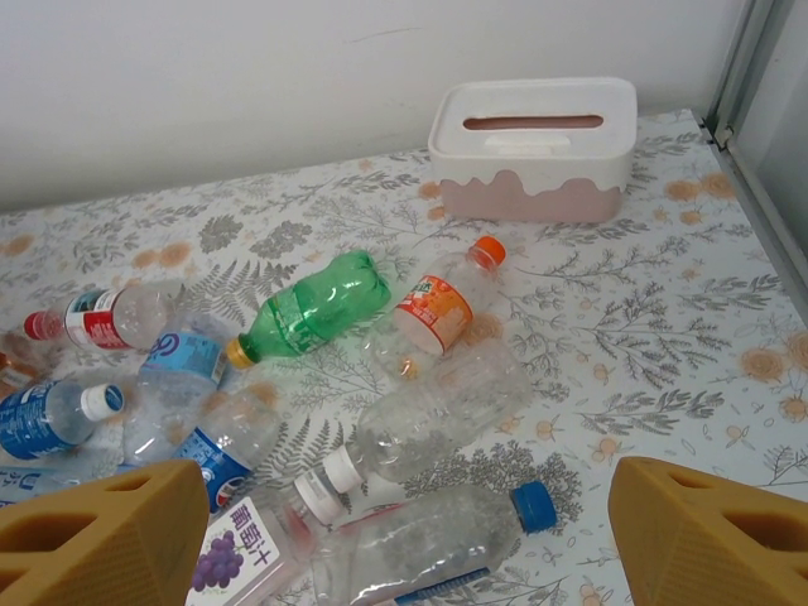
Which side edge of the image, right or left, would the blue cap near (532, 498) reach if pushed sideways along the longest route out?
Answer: left
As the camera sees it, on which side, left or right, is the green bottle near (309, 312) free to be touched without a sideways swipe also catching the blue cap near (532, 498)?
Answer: left
